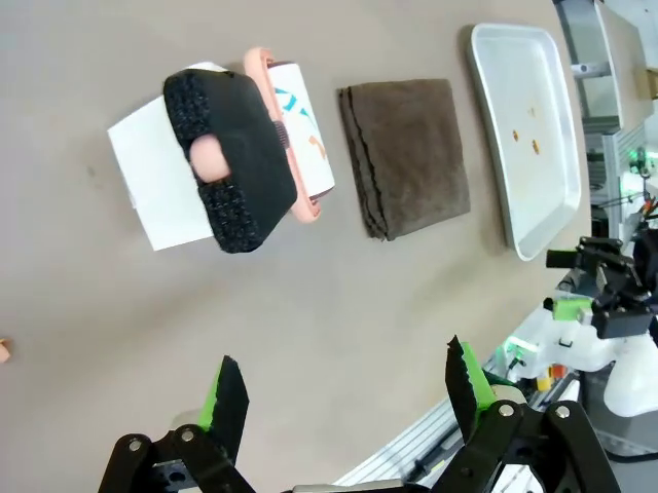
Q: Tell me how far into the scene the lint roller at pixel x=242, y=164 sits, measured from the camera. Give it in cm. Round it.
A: 15 cm
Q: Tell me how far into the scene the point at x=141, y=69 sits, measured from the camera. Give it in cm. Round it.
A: 24 cm
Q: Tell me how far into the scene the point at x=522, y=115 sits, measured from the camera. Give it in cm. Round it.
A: 53 cm
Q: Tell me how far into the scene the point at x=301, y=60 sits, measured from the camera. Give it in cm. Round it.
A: 31 cm
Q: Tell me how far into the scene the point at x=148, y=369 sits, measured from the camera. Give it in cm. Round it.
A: 28 cm
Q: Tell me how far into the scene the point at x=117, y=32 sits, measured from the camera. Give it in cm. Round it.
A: 22 cm
